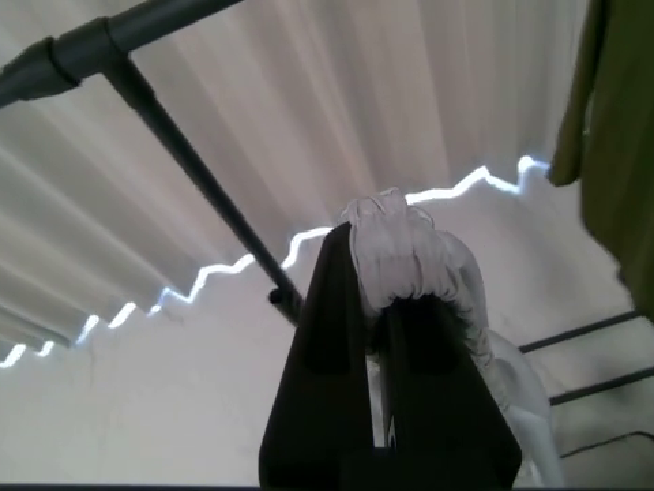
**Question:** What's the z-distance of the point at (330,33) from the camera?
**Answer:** 103.9 cm

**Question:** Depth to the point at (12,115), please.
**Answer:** 100.2 cm

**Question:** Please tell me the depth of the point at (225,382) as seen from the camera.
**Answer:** 142.1 cm

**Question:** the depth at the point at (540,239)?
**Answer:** 134.8 cm

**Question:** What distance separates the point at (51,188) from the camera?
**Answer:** 117.6 cm

